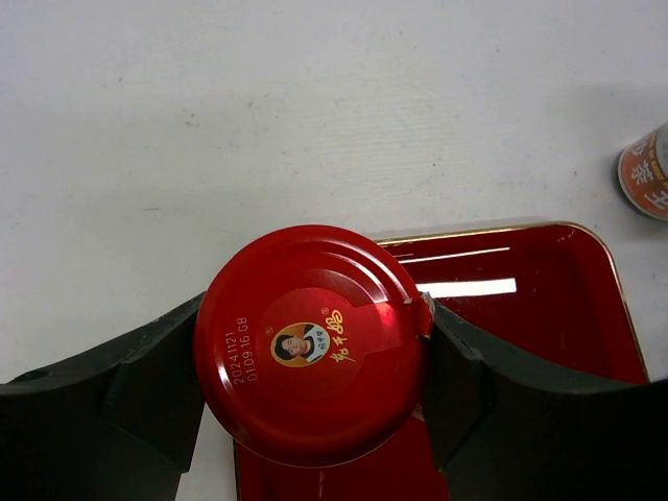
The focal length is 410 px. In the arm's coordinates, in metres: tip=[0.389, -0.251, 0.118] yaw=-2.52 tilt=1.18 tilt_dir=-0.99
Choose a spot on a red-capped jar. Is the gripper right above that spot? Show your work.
Red-capped jar: at (314, 320)
Where the gripper would land: (313, 301)
Gap right in the picture ≈ -0.002 m
Gap up in the picture ≈ -0.012 m
Picture right, in the arm's axes = (cos(yaw), sin(yaw)) = (cos(-2.52), sin(-2.52)) = (-0.813, -0.582)
Picture up, in the arm's axes = (-sin(yaw), cos(yaw)) = (0.582, -0.813)
Move = gap right · picture right + gap up · picture up = -0.002 · (-0.813, -0.582) + (-0.012) · (0.582, -0.813) = (-0.005, 0.011) m
New position = tip + move = (0.389, -0.251) + (-0.005, 0.011) = (0.384, -0.240) m
Distance to move = √((-0.005)² + 0.011²) = 0.012 m
Lined up (within 0.02 m)? 0.012 < 0.02, so yes
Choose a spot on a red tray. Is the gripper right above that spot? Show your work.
Red tray: at (539, 284)
Where the gripper would land: (313, 301)
Gap right in the picture ≈ 0.153 m
Gap up in the picture ≈ 0.032 m
Picture right, in the arm's axes = (cos(yaw), sin(yaw)) = (cos(-2.52), sin(-2.52)) = (-0.813, -0.582)
Picture up, in the arm's axes = (-sin(yaw), cos(yaw)) = (0.582, -0.813)
Move = gap right · picture right + gap up · picture up = 0.153 · (-0.813, -0.582) + 0.032 · (0.582, -0.813) = (-0.106, -0.115) m
New position = tip + move = (0.389, -0.251) + (-0.106, -0.115) = (0.283, -0.366) m
Distance to move = √((-0.106)² + (-0.115)²) = 0.156 m
Lined up (within 0.02 m)? 0.156 ≥ 0.02, so no
